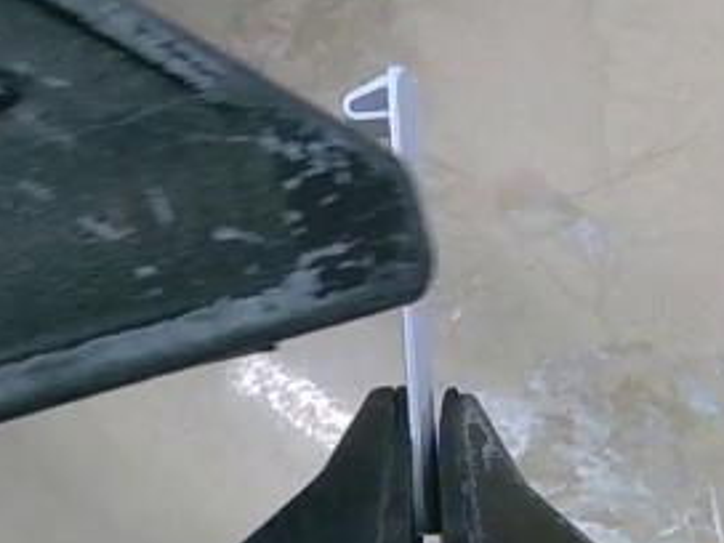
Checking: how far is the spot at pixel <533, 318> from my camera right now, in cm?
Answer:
37.8 centimeters.
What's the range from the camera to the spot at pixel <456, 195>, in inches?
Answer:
16.0 inches.
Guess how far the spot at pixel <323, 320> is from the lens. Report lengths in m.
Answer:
0.085 meters.
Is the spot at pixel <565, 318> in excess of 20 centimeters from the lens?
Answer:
Yes.
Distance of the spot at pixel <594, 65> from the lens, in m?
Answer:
0.422 meters.
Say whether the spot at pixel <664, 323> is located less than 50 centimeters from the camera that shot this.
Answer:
Yes.
